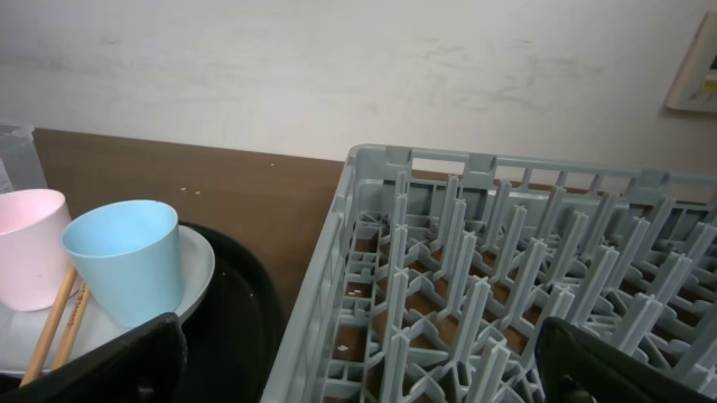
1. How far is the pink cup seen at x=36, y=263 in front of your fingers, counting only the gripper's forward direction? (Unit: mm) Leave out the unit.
163
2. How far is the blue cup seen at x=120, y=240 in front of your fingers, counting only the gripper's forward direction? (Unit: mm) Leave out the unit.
191
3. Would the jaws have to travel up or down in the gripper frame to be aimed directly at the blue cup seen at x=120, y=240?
down
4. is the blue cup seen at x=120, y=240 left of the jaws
Yes
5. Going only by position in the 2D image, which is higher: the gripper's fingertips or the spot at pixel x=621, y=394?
The gripper's fingertips
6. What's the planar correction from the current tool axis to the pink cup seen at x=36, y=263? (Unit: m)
0.251 to the left; 0.091 down
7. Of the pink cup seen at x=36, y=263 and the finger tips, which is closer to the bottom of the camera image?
The finger tips
